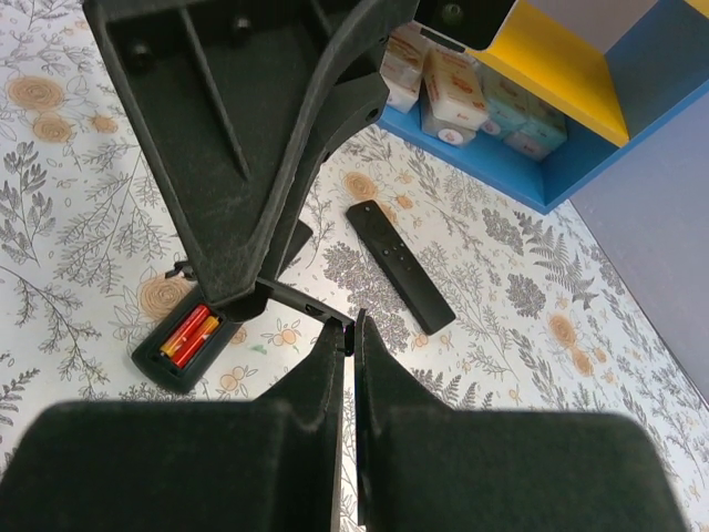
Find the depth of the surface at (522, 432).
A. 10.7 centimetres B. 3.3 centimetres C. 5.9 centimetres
B
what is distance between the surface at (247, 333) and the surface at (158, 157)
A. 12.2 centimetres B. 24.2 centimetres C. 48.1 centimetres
B
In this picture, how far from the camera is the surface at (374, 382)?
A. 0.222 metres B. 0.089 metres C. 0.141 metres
B
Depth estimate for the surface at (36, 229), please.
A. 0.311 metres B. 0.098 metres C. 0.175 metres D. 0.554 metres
A
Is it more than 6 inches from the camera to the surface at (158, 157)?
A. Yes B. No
B
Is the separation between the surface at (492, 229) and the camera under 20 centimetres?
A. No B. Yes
A
